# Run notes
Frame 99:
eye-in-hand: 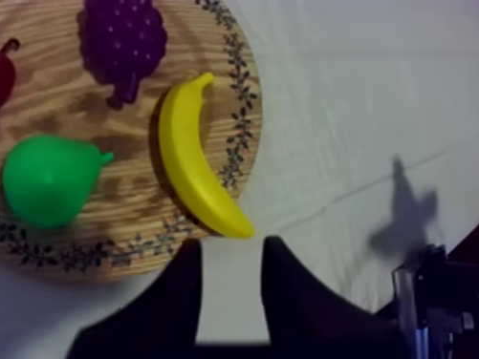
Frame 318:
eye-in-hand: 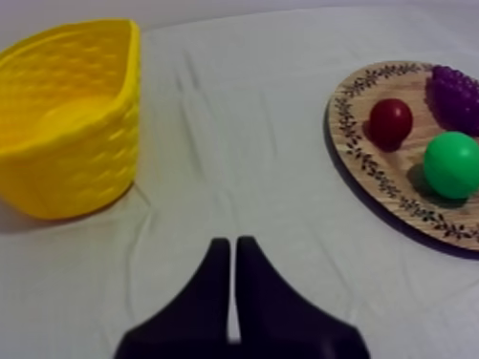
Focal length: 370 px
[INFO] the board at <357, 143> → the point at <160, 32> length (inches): 16.0
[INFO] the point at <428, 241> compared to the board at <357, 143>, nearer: point at <428, 241>
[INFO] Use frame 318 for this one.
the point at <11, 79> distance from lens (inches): 14.9
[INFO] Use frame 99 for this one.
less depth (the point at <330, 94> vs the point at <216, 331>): point at <216, 331>
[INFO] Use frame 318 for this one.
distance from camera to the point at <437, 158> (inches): 12.8
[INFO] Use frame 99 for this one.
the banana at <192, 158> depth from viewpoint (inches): 12.2
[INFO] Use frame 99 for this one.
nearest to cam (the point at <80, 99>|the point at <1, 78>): point at <1, 78>
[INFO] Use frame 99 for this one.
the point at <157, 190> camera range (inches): 12.9
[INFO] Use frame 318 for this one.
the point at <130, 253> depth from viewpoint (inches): 12.7
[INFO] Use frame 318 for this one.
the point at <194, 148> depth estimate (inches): 16.2
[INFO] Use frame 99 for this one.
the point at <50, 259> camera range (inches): 10.9
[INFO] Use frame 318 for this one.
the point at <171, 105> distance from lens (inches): 18.3
